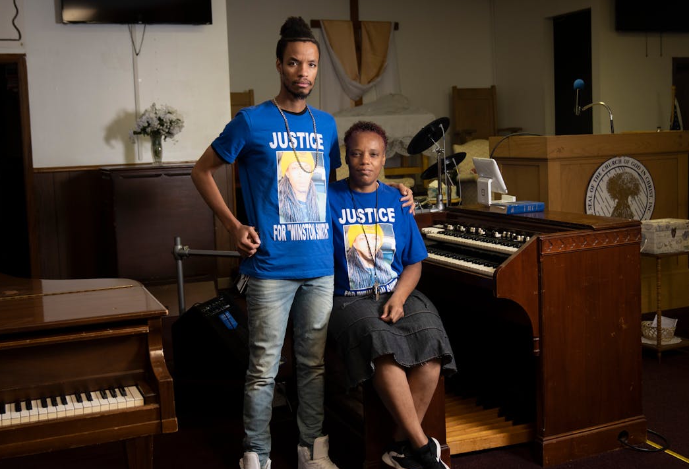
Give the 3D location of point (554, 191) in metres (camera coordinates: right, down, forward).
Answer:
(1.18, -0.24, 4.23)

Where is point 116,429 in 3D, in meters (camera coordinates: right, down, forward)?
(-0.59, 0.51, 1.91)

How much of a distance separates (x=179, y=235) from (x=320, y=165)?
10.4 ft

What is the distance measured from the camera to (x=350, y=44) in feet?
27.5

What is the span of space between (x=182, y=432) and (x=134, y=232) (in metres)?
2.44

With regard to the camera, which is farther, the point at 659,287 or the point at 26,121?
the point at 26,121

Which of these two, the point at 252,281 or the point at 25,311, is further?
the point at 252,281

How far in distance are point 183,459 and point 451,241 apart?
148 centimetres

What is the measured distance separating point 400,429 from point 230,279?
3836 millimetres

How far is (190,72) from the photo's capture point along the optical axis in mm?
6264

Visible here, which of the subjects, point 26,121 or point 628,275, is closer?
point 628,275

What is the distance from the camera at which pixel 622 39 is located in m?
7.72

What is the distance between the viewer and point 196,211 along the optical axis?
5.67 metres

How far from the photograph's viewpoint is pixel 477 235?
328cm

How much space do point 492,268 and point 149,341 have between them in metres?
1.40

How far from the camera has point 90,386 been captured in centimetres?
200

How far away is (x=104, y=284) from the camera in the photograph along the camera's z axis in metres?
2.51

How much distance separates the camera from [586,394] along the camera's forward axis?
301 centimetres

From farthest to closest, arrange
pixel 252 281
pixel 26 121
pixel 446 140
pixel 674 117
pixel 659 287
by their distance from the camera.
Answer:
pixel 446 140 > pixel 674 117 > pixel 26 121 > pixel 659 287 > pixel 252 281

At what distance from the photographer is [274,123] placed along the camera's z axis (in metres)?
2.62

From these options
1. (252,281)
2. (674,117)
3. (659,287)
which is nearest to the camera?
(252,281)

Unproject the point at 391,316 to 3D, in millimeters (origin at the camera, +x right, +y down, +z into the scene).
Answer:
(171, 299, 2701)

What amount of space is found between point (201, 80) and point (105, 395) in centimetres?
470
